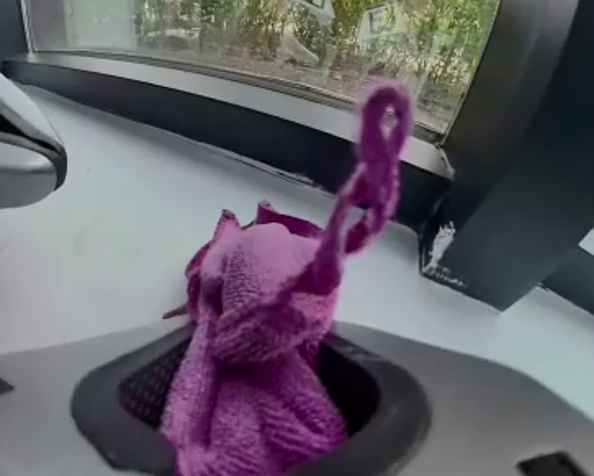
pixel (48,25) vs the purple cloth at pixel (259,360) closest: purple cloth at pixel (259,360)
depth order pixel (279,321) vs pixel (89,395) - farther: pixel (279,321)
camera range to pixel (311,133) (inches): 6.6
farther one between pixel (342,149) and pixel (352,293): pixel (342,149)
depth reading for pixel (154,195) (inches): 6.4
